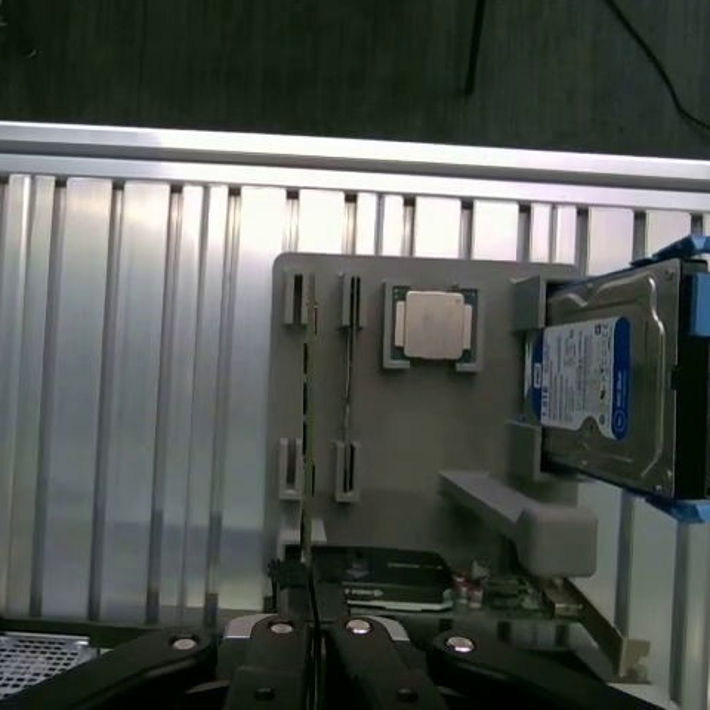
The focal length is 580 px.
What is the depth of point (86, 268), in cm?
39.3
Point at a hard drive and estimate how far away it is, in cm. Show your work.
Location: (626, 361)
Opposite edges: (619, 484), (637, 266)
Apparent size = sqrt((637 - 619)^2 + (484 - 266)^2) = 219 px
Actual size ≈ 10.3 cm
Depth = focal length * actual size / apparent size = 580 * 10.3 / 219 = 27.3 cm
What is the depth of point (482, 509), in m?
0.31
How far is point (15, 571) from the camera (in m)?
0.39
